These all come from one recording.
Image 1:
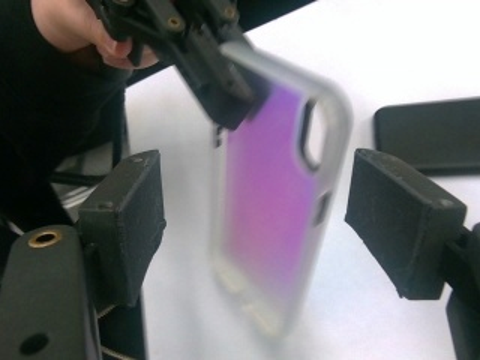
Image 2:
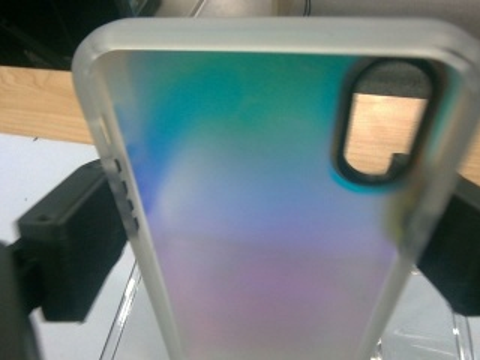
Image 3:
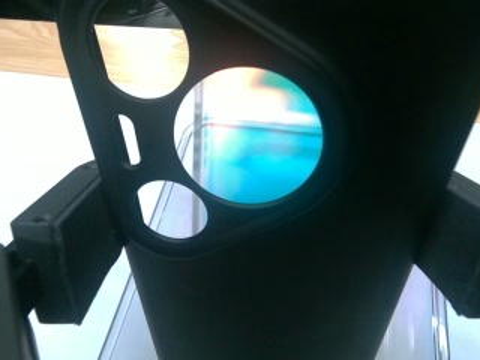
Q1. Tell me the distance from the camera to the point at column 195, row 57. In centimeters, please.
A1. 6.4 centimeters

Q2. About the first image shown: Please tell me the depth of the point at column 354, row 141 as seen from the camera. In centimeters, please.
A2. 30.0 centimeters

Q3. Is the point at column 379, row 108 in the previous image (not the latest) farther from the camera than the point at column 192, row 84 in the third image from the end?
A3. yes

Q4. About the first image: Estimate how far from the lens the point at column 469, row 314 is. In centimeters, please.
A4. 6.9 centimeters

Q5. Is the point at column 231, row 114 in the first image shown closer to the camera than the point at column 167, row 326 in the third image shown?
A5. no

